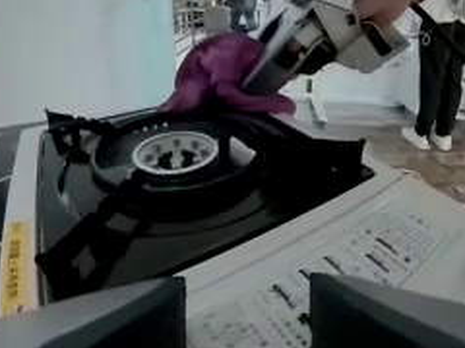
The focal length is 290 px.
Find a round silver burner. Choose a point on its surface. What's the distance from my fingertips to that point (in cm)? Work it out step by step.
Where the fingertips would meet: pixel (268, 271), depth ~ 11.0 cm
Round silver burner: pixel (169, 153), depth ~ 24.0 cm
Forward = object depth - fingertip depth = 24.0 - 11.0 = 13.0 cm
Right of the fingertips ~ -7.4 cm
Down from the fingertips ~ -4.0 cm
Total distance = sqrt(forward**2 + right**2 + down**2) = sqrt(13.0**2 + (-7.4)**2 + (-4.0)**2) = 15.5 cm
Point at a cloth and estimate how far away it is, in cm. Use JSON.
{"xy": [214, 72], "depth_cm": 30.8}
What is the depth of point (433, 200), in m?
0.173
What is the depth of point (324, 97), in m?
2.814
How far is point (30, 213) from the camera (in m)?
0.156
